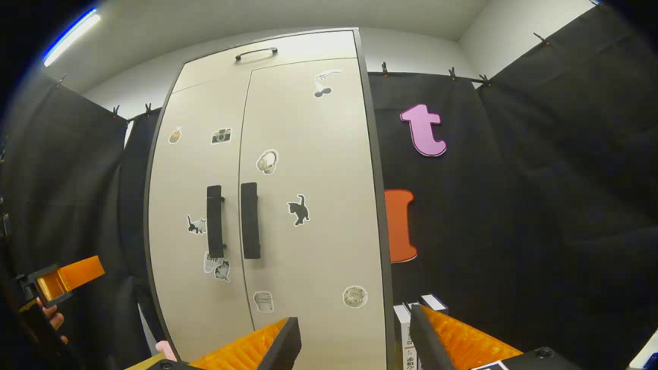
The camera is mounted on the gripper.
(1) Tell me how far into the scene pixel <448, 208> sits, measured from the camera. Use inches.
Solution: 36.7 in
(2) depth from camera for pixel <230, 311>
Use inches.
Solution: 15.7 in
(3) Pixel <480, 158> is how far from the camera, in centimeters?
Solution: 95.7 cm
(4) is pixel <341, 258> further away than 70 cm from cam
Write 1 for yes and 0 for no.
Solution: 0
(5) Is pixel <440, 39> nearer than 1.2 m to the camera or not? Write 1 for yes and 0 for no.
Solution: 0
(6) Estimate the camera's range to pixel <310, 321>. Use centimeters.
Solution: 38.4 cm
